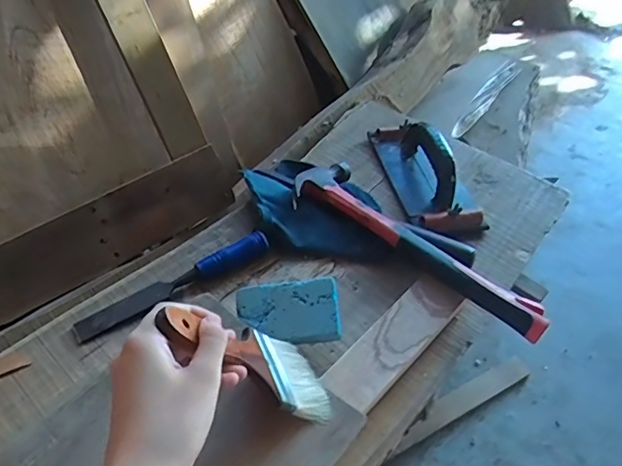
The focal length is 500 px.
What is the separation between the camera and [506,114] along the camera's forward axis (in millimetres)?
1155

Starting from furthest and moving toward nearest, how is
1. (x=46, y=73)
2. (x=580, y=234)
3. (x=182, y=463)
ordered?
(x=580, y=234)
(x=46, y=73)
(x=182, y=463)

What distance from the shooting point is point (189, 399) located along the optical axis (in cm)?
27.8

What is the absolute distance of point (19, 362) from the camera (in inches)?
18.16

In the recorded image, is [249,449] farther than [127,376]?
Yes

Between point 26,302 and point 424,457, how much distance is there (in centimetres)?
59.3

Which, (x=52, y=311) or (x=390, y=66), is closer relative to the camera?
(x=52, y=311)

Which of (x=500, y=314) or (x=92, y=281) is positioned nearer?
(x=500, y=314)

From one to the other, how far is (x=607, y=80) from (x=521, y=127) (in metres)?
0.714

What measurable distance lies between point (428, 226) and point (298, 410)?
0.992ft

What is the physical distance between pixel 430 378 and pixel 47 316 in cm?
41.7

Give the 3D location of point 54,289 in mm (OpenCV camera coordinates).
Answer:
(-295, 65, 561)

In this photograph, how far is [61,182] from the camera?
0.576 m

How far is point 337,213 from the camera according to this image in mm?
608

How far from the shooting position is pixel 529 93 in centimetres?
120.7

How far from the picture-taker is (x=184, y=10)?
0.723 metres

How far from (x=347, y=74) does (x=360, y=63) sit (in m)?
0.043

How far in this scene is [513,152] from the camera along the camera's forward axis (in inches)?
40.59

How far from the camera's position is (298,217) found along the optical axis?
0.616m

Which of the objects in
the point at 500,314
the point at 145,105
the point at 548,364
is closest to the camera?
the point at 500,314

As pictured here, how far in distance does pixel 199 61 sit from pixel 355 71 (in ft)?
1.034

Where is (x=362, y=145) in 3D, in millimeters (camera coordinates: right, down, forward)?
(76, -131, 755)

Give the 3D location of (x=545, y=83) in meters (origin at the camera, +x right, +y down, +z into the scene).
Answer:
(0.771, -0.491, 1.684)
